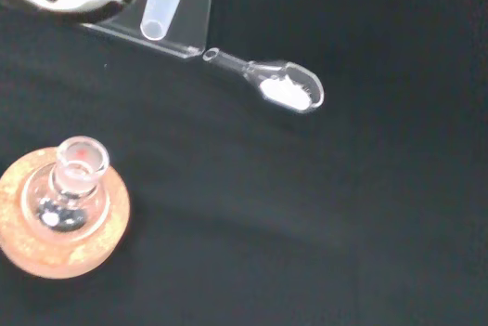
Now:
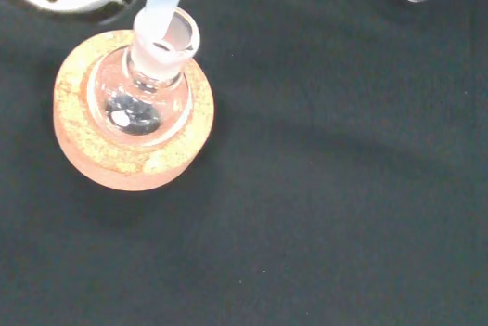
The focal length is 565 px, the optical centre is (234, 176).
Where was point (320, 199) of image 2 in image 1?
[224, 279]
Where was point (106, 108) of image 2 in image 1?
[37, 211]
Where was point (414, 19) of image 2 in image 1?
[305, 124]
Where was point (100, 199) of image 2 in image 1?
[32, 287]
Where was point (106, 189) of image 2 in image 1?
[37, 278]
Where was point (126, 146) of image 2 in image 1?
[53, 242]
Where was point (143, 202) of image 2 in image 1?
[69, 287]
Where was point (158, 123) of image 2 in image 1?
[82, 222]
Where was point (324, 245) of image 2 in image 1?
[227, 319]
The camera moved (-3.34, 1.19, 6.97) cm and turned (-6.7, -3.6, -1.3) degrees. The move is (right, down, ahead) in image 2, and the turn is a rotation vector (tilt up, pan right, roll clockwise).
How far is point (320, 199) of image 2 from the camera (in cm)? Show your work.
Match in image 1: (224, 279)
Lens distortion: small
With the camera's turn undone = (224, 279) rotated by (6.7, 3.6, 1.3) degrees = (258, 212)
Shift in x = 258 - 320 = -62 px
Pixels from centre = 258 - 234 = 24 px
Depth = (focal length * move right - pixels from centre * move ahead) / shift = (565 * (-3.34) - 24 * 6.97) / (-62) = (-1887.1 - 167.28) / (-62) = -2054.38 / (-62) = 33.1 cm
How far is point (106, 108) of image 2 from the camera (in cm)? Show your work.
Match in image 1: (37, 211)
Lens distortion: small
With the camera's turn undone = (37, 211) rotated by (6.7, 3.6, 1.3) degrees = (76, 141)
Shift in y = 141 - 108 = 33 px
Pixels from centre = 141 - 176 = -35 px
Depth = (focal length * move down - pixels from centre * move ahead) / shift = (565 * 1.19 - (-35) * 6.97) / 33 = (672.35 - (-243.95)) / 33 = 916.3 / 33 = 27.8 cm
